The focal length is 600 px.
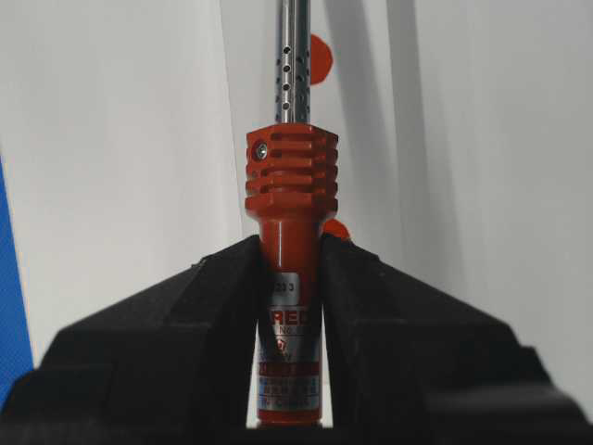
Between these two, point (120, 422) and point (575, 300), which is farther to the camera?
point (575, 300)

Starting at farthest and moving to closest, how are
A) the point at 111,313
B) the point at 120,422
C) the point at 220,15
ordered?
the point at 220,15
the point at 111,313
the point at 120,422

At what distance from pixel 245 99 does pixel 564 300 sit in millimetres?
138

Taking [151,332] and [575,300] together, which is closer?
[151,332]

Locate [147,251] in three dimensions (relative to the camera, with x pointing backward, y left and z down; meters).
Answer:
(-0.224, 0.054, 0.008)

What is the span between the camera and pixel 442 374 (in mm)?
73

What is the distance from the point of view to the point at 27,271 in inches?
8.88

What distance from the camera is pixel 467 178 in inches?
8.67

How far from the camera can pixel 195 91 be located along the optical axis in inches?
8.61

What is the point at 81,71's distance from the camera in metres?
0.219

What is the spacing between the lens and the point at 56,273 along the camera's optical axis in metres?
0.226

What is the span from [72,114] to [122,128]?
19 mm

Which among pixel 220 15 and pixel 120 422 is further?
pixel 220 15

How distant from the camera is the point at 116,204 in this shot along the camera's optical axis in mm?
223

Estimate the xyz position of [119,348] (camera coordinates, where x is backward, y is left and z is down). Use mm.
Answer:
(-77, 22, 15)

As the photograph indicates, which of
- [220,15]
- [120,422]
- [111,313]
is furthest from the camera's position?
[220,15]

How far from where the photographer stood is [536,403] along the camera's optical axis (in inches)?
2.68

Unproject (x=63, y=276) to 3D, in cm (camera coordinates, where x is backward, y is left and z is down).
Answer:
(-22.6, 8.6, 1.7)

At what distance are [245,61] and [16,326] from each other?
13.3cm

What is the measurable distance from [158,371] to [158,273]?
0.508ft

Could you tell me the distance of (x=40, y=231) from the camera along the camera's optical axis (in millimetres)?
224

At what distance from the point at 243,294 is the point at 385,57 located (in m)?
0.124

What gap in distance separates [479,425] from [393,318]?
2.3 cm
